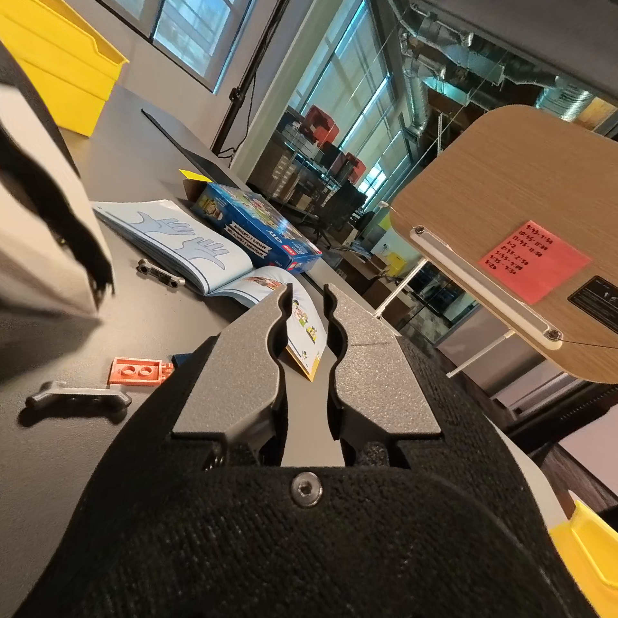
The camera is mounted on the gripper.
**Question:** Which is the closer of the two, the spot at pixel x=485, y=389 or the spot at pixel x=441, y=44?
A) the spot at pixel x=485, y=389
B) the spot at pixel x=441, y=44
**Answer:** B

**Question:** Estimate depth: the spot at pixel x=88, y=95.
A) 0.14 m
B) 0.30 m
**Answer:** B

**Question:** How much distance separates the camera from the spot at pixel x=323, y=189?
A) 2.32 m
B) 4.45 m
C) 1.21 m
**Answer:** B

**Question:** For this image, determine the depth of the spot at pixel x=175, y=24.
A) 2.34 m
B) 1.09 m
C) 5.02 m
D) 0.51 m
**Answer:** A

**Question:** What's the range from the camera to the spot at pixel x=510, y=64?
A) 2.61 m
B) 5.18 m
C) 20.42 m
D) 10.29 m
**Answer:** A

